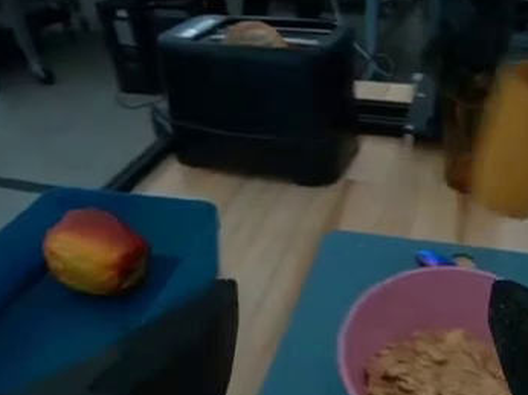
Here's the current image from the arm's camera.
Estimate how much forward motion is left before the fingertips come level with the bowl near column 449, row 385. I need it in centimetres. 16.8 cm
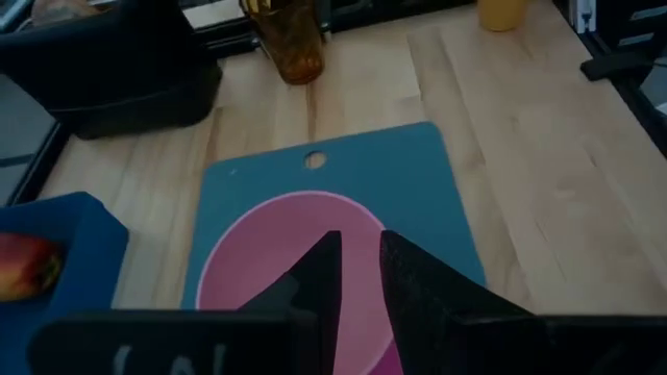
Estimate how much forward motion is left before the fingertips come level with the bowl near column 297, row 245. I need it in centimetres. 17.5 cm
